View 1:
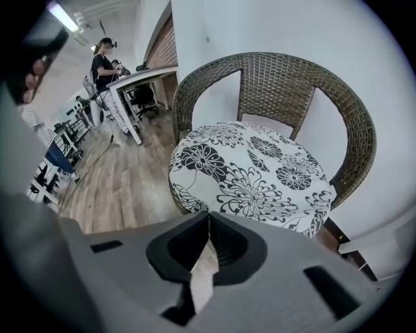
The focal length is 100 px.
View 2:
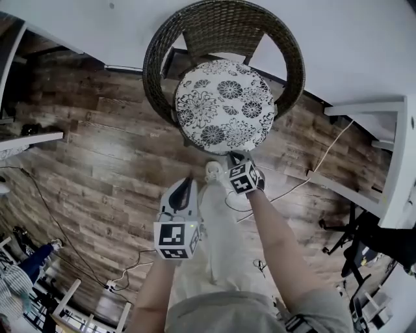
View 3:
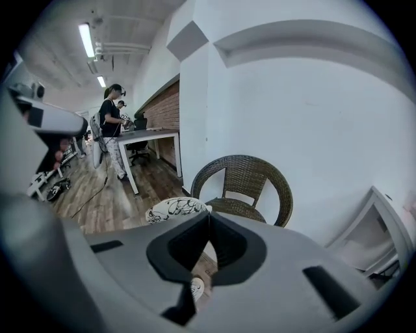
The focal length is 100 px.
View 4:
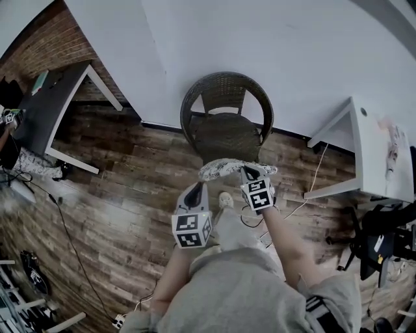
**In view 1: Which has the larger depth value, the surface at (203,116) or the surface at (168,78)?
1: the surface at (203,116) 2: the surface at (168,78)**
2: the surface at (168,78)

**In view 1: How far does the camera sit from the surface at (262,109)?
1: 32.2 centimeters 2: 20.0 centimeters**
1: 32.2 centimeters

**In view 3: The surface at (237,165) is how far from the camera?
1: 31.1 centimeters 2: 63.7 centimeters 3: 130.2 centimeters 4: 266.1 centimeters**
2: 63.7 centimeters

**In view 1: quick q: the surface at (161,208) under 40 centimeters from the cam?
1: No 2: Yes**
1: No

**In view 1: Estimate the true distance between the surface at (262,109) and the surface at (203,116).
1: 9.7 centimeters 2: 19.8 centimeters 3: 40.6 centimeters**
3: 40.6 centimeters

